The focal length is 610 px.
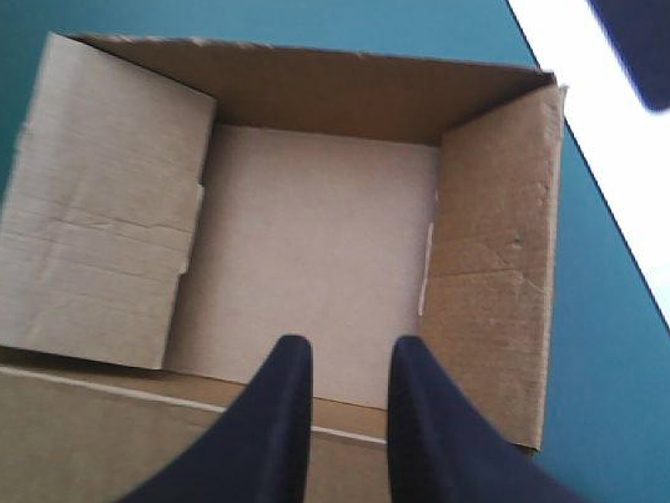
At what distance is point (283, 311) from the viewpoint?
0.405m

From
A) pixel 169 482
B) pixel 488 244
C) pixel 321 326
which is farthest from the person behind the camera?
pixel 321 326

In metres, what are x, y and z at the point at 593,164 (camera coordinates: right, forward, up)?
(0.166, 0.395, 0.056)

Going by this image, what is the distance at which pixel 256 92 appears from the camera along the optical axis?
1.205ft

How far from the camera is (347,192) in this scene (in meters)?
0.413

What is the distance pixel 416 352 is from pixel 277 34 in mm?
384

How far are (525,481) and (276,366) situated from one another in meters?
0.044

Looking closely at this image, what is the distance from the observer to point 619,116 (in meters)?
0.398

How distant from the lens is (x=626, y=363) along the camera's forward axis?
36.7 cm

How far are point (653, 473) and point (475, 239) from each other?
168 millimetres

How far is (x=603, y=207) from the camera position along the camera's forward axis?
0.386 m

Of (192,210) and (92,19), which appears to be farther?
(92,19)

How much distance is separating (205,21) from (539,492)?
45.0cm

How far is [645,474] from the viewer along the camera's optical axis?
35.4 cm

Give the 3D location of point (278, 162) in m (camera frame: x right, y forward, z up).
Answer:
(-0.039, 0.425, 0.062)

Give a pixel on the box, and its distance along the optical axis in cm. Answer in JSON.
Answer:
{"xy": [321, 234], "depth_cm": 41.0}

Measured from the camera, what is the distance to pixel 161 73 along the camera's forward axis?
1.176 feet
